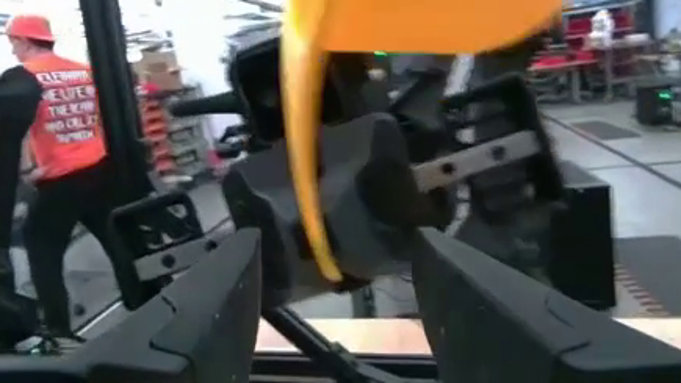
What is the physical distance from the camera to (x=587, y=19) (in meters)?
5.573

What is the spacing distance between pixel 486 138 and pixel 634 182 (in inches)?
176.78

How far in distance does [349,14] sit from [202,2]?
5.038 m

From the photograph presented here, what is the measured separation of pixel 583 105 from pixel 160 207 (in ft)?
20.770

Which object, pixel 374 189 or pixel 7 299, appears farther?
pixel 7 299

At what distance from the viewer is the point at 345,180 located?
17.7 cm

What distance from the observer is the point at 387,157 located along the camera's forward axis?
192mm

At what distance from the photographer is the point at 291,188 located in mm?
188

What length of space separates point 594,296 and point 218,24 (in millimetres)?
3944

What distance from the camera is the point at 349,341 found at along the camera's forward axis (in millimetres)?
640

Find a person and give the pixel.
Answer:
(57,169)

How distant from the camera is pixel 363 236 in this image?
0.173m

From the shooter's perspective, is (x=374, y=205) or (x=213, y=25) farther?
(x=213, y=25)

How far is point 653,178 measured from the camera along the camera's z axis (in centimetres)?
414.9

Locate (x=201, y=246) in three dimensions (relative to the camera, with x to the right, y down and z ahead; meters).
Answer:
(-0.062, 0.024, 0.221)

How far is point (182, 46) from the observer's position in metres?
4.516

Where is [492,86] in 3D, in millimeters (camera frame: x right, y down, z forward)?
(62, -43, 211)

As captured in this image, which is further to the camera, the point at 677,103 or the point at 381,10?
the point at 677,103
